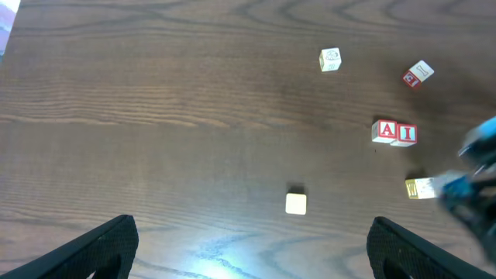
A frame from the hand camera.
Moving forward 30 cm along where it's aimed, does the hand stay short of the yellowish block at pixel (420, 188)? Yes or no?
no

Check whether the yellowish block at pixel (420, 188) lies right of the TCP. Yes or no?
yes

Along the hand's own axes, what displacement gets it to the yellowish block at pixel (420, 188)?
right: 26.0 cm / down: 16.2 cm / forward: 23.9 cm

